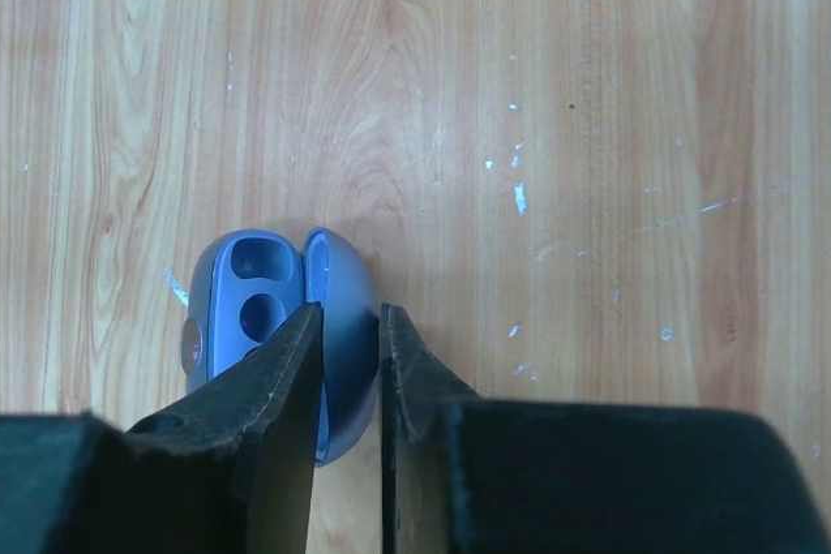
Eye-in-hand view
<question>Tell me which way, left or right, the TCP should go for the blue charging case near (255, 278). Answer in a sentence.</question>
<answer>The blue charging case near (255, 278) lies to the gripper's left.</answer>
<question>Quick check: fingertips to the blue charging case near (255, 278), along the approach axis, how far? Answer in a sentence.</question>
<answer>Projected onto the approach axis, the distance from the fingertips to the blue charging case near (255, 278) comes to 1.1 centimetres.</answer>
